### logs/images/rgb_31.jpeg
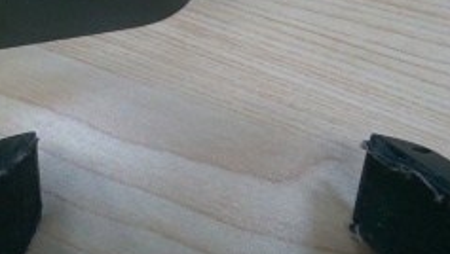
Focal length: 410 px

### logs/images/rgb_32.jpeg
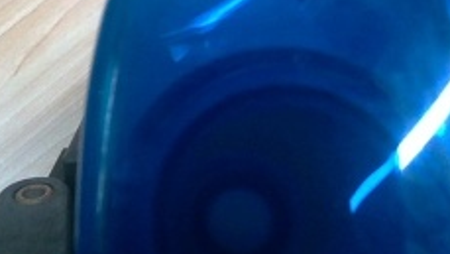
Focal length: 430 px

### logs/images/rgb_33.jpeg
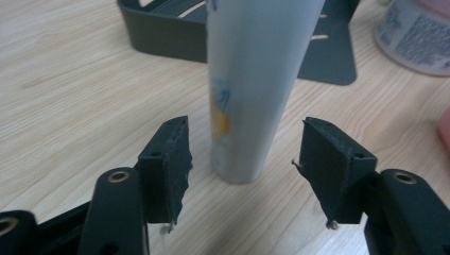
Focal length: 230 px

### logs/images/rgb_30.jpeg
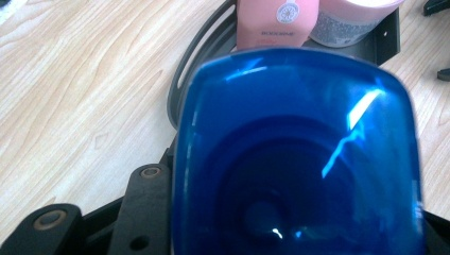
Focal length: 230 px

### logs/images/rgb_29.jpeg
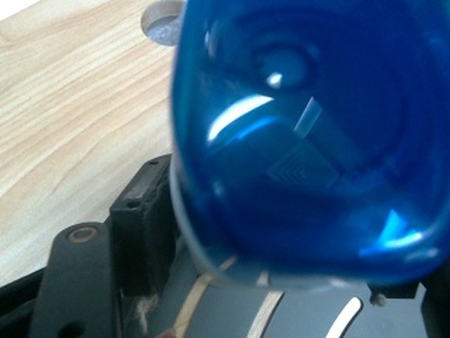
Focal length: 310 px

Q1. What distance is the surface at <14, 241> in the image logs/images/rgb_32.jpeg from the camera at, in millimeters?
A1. about 61 millimetres

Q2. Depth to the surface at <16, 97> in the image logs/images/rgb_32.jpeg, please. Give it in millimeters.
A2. about 203 millimetres

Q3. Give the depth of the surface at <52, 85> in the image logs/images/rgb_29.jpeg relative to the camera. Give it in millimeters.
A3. about 221 millimetres

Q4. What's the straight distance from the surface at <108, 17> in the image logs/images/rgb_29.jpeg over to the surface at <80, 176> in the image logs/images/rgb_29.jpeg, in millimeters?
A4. about 135 millimetres

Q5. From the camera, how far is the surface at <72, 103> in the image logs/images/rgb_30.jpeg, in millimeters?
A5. about 258 millimetres

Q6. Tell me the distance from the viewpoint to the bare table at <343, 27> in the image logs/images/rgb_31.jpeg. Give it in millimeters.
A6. about 139 millimetres

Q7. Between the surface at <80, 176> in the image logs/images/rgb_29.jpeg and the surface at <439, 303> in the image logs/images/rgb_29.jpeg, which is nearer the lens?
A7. the surface at <439, 303> in the image logs/images/rgb_29.jpeg

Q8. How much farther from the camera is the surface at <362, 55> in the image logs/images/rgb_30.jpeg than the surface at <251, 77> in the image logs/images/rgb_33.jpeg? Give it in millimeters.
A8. 184 millimetres

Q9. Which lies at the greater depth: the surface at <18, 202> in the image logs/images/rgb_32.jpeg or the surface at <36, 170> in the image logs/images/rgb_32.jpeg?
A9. the surface at <36, 170> in the image logs/images/rgb_32.jpeg

